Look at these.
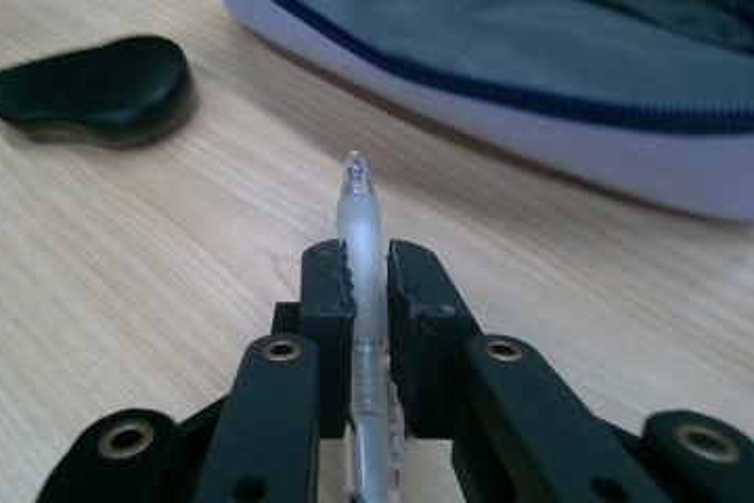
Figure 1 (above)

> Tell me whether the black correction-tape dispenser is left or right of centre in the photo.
Left
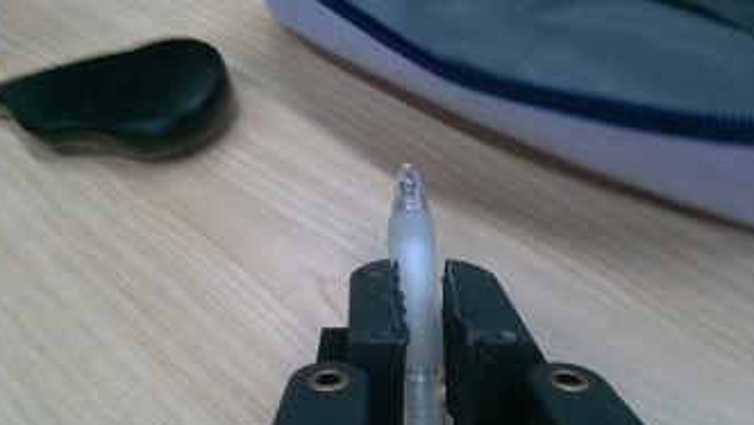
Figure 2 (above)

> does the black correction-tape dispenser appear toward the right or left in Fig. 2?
Left
